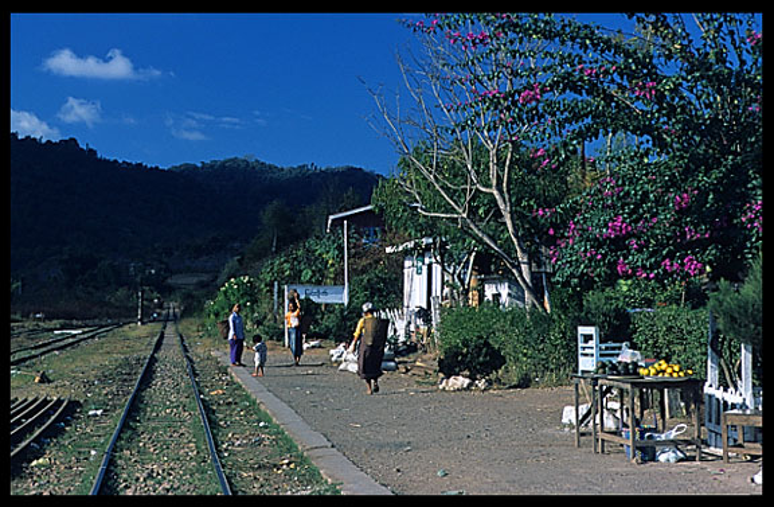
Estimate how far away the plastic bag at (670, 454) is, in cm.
959.4
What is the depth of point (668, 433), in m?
9.922
